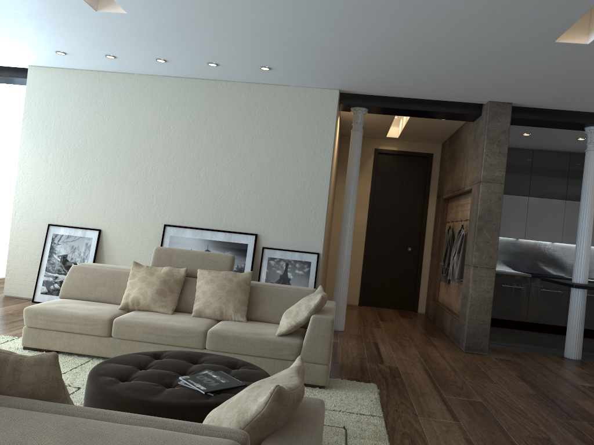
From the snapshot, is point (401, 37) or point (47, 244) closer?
point (401, 37)

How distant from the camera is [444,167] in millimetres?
8601

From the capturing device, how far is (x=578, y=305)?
6.36 meters

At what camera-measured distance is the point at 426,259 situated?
9.00m

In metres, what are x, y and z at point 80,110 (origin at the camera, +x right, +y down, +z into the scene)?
(-2.77, -1.43, 6.57)

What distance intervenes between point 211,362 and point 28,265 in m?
4.43

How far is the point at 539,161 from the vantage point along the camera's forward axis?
28.3 feet

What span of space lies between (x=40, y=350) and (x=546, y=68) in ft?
16.9

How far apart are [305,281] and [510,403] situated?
2664 millimetres

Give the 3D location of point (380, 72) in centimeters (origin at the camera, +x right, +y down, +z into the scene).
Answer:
(88, -160, 545)

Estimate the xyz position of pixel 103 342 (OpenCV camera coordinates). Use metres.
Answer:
(-1.58, 0.98, 4.19)

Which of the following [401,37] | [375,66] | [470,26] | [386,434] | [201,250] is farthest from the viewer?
[201,250]

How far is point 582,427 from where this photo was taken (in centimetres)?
382

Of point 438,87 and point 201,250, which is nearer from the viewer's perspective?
point 438,87

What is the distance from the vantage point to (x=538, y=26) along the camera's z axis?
13.0ft

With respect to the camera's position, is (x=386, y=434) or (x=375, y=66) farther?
(x=375, y=66)

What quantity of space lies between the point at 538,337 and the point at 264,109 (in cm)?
527

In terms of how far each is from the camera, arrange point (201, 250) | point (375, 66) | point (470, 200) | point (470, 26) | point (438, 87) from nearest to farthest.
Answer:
point (470, 26) < point (375, 66) < point (438, 87) < point (201, 250) < point (470, 200)

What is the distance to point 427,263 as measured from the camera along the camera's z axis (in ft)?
29.5

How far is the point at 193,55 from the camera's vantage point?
18.2 ft

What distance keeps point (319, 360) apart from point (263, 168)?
9.71ft

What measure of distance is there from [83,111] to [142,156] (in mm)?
987

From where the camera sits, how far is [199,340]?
411 centimetres
